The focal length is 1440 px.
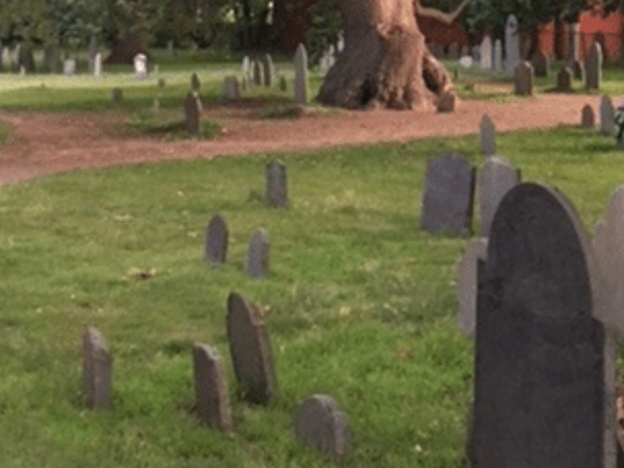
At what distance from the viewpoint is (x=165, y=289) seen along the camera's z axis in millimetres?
11121

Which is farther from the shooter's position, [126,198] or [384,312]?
[126,198]

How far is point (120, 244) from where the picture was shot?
13566 mm

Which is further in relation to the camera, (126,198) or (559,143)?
(559,143)

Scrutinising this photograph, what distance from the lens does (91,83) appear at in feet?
132

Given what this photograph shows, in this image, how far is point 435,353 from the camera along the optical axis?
8825mm

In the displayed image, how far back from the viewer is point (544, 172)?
58.7ft

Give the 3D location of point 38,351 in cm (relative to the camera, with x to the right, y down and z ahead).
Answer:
(-173, 74, 929)

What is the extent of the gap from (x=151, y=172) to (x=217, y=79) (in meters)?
22.1

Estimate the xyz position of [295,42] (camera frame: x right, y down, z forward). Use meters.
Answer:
(-0.65, -7.62, 57.56)

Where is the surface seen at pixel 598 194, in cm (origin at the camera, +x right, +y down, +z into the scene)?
(318, -44, 1589)

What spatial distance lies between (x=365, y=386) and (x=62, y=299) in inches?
139

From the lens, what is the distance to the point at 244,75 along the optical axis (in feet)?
136

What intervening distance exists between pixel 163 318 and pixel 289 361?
5.58 ft

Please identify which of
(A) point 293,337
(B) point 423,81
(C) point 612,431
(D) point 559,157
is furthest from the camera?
(B) point 423,81

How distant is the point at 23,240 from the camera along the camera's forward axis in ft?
45.1

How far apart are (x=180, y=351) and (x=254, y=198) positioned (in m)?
6.91

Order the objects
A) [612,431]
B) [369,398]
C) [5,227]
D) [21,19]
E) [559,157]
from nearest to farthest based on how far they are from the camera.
[612,431] < [369,398] < [5,227] < [559,157] < [21,19]

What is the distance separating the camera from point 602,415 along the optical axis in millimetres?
4767

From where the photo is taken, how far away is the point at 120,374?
8.61 metres

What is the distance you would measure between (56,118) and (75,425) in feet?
67.9

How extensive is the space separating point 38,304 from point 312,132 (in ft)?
44.4
